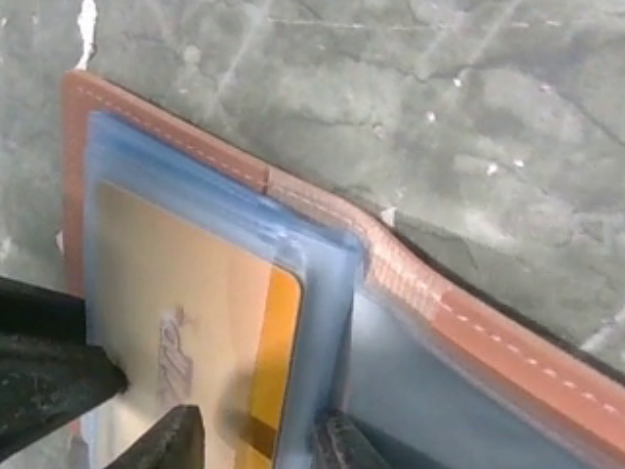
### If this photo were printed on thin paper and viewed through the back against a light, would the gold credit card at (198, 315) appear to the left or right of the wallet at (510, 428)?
Right.

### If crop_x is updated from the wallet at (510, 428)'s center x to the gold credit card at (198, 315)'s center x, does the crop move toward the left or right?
Left.

